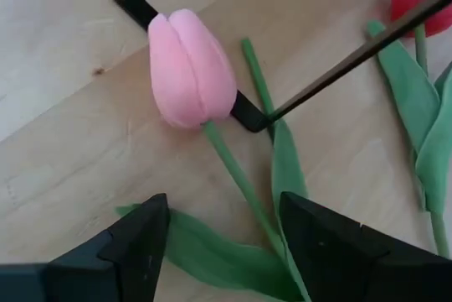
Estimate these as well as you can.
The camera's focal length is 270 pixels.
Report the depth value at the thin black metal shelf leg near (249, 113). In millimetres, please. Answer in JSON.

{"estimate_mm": 116}

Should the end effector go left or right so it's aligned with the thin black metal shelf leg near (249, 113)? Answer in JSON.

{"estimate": "right"}

